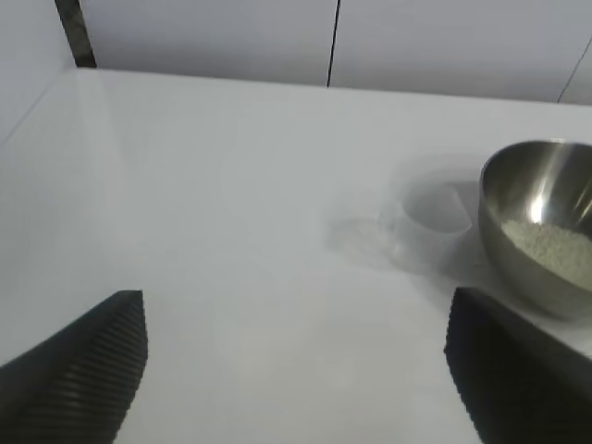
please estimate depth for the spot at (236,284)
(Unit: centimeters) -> 45.4 cm.
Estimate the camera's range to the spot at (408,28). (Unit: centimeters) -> 72.0 cm.
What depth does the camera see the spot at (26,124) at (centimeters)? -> 60.8 cm.
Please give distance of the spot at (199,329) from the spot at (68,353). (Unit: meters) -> 0.340 m.
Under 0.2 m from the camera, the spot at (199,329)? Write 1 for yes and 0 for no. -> 0
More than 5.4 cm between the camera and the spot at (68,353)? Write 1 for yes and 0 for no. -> 1
